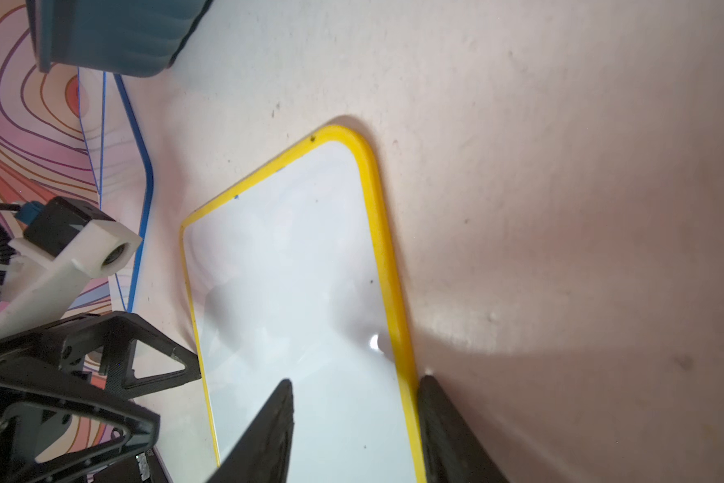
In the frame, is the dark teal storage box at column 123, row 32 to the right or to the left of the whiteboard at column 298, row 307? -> left
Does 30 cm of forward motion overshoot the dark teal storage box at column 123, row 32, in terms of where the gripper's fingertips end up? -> yes
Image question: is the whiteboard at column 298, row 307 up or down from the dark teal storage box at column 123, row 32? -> down
